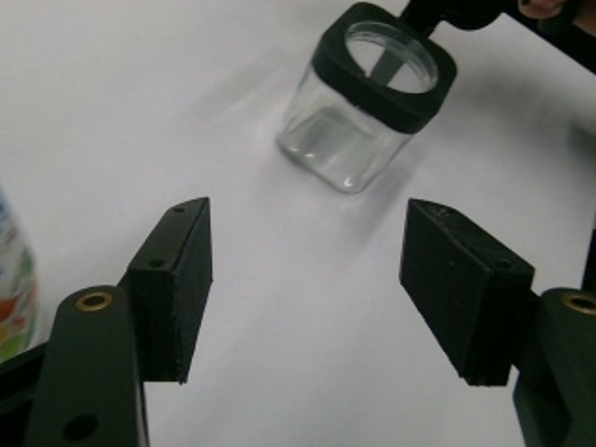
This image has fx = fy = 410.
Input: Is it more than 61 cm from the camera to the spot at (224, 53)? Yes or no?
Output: No
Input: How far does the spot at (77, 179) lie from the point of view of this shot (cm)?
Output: 21.3
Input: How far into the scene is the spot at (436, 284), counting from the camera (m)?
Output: 0.092
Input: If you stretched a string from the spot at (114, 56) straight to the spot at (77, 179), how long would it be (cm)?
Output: 10.2
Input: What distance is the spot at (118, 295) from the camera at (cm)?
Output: 7.0
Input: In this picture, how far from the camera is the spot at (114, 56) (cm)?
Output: 26.3
